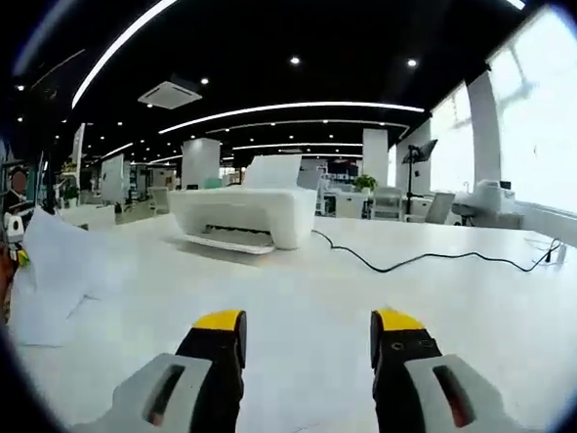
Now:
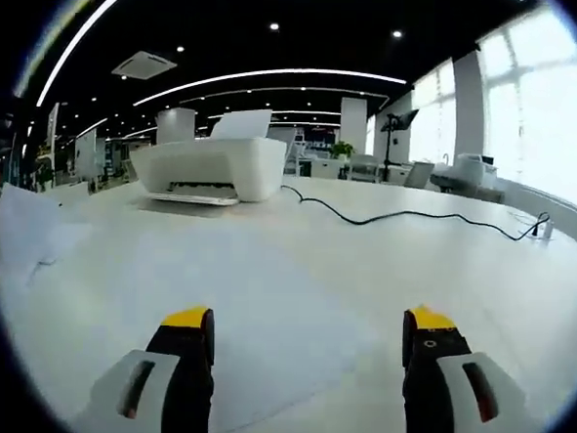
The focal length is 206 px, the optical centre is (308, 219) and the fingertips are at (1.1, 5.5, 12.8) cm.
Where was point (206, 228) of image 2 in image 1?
[248, 277]
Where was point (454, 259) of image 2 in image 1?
[466, 300]
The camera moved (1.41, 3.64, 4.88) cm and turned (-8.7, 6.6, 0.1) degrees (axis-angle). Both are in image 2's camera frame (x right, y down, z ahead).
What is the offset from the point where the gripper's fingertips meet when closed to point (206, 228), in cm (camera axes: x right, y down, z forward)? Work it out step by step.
Same point in image 1: (248, 277)
Lens distortion: too large to triangulate
Estimated depth: about 30.5 cm
Right of the camera: about -16.5 cm
Down from the camera: about 1.4 cm
From the fingertips = (right, down, depth) - fingertips = (-16.5, 1.4, 30.5) - (1.1, 5.5, 12.8) = (-17.6, -4.1, 17.7) cm
Between the fingers? no
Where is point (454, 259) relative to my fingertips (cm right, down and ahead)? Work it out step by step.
Same point in image 1: (466, 300)
Lens distortion: too large to triangulate
Estimated depth: about 23.7 cm
Right of the camera: about 20.9 cm
Down from the camera: about 5.7 cm
From the fingertips = (right, down, depth) - fingertips = (20.9, 5.7, 23.7) - (1.1, 5.5, 12.8) = (19.8, 0.2, 10.9) cm
Between the fingers? no
